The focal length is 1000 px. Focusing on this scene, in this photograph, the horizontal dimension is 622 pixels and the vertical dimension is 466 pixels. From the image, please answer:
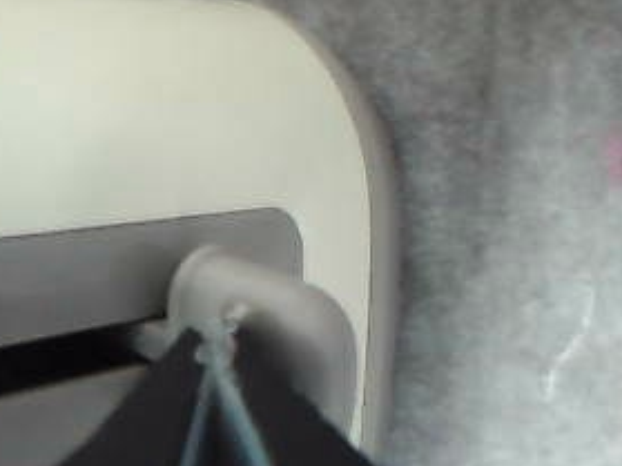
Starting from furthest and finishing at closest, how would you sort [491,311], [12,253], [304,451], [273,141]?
[491,311] > [273,141] > [12,253] > [304,451]

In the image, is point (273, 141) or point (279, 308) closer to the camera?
point (279, 308)

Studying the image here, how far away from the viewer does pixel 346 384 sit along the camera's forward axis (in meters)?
0.138

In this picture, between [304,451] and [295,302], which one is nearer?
[304,451]

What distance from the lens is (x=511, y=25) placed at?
0.189 m

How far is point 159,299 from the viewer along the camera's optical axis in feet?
0.484

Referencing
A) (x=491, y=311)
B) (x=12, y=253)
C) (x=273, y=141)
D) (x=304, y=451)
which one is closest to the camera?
(x=304, y=451)

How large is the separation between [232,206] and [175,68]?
0.024m

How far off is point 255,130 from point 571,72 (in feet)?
0.195

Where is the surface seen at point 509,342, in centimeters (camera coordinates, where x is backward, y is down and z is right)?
(-19.7, 2.1, 3.8)

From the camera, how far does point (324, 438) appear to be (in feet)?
0.332

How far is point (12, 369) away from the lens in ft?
0.448

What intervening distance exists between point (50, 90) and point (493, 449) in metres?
0.115

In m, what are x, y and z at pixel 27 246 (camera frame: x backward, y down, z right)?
(-0.127, 0.002, -0.036)

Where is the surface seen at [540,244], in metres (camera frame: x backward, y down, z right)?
(-0.190, 0.002, 0.042)

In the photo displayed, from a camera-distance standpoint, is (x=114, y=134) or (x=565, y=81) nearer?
(x=114, y=134)

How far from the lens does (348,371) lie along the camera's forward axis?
13.9cm

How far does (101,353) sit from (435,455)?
0.090 metres

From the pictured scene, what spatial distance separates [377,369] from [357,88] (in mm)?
55

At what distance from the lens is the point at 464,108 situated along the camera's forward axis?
0.197 metres

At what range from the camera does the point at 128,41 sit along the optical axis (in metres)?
0.156

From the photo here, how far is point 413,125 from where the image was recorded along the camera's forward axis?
0.206 m

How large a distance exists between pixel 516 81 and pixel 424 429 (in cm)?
7.4
